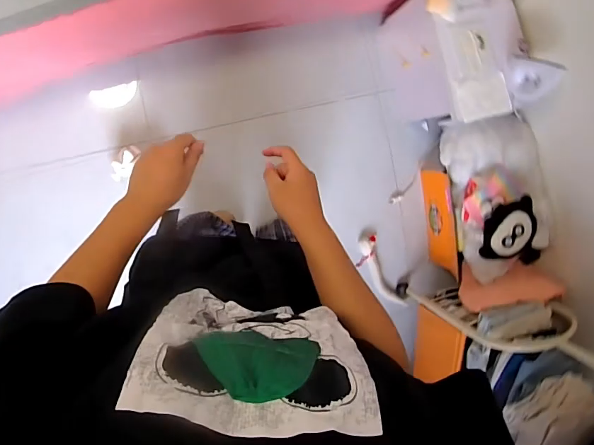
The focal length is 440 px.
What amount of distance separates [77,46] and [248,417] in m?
1.212

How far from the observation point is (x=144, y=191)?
466 millimetres

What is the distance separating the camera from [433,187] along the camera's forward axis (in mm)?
1462

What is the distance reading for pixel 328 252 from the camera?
52.2 centimetres

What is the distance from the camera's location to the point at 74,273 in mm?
408

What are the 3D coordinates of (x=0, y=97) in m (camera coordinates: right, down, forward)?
(-0.995, -0.398, 1.173)

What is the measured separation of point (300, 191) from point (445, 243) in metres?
1.009

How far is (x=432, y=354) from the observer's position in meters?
1.314

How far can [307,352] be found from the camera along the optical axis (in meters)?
0.308

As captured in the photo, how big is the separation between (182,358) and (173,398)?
0.041m

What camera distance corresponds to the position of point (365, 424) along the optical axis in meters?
0.255

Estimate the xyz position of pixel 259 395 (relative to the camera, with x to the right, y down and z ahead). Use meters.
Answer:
(-0.018, 0.114, 0.268)

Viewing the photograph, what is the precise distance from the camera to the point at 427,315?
1.361m

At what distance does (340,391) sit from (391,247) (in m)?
1.306

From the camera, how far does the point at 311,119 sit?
1.463 metres

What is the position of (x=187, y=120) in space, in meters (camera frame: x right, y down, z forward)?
(-0.356, -0.335, 1.364)
